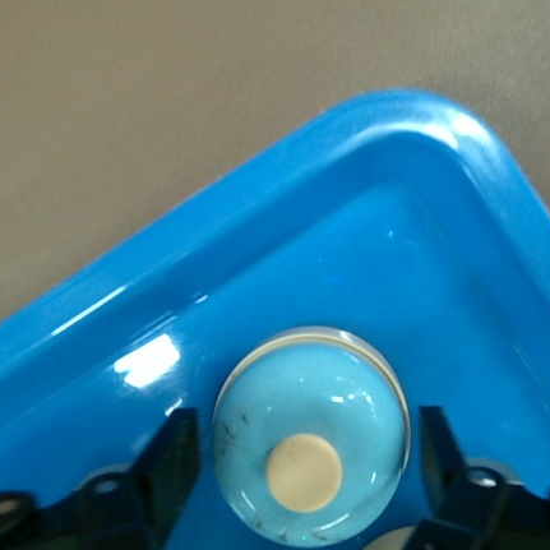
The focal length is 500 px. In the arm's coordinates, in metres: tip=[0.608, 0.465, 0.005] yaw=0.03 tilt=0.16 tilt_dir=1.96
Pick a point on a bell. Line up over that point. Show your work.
Bell: pixel (309, 435)
Where the gripper would land: (307, 425)
Gap right in the picture ≈ 0.005 m
Gap up in the picture ≈ 0.008 m (as if seen from straight overhead; perspective puts the point's pixel below the landing spot)
Picture right, in the arm's axes = (cos(yaw), sin(yaw)) = (cos(0.03), sin(0.03)) = (1.000, 0.030)
Picture up, in the arm's axes = (-sin(yaw), cos(yaw)) = (-0.030, 1.000)
Move = gap right * picture right + gap up * picture up = 0.005 * (1.000, 0.030) + 0.008 * (-0.030, 1.000) = (0.005, 0.008) m
New position = tip + move = (0.608, 0.465) + (0.005, 0.008) = (0.613, 0.473) m
Length of the move = sqrt(0.005^2 + 0.008^2) = 0.009 m
Lined up before moving (within 0.02 m)? 0.009 < 0.02, so yes
